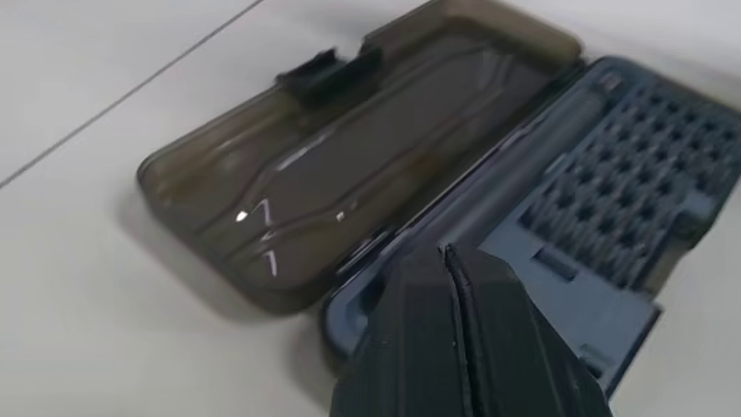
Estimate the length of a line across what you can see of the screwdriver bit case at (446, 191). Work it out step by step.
True size ≈ 16.1 cm
Endpoints: (251, 101), (658, 289)
Size in pixels = √((658 − 251)² + (289 − 101)²) = 448 px
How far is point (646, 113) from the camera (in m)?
0.23
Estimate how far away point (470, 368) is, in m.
0.06
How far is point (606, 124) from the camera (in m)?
0.23
